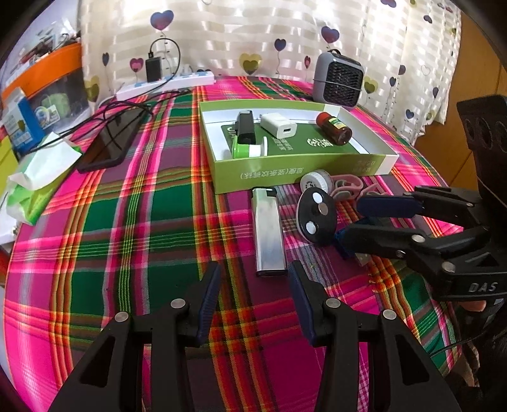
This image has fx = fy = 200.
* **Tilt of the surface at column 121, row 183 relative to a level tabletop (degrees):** 0
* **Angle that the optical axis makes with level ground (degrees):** 49
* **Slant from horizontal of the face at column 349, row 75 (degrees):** 84
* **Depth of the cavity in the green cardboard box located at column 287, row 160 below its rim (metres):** 0.033
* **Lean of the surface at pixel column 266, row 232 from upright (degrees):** 90
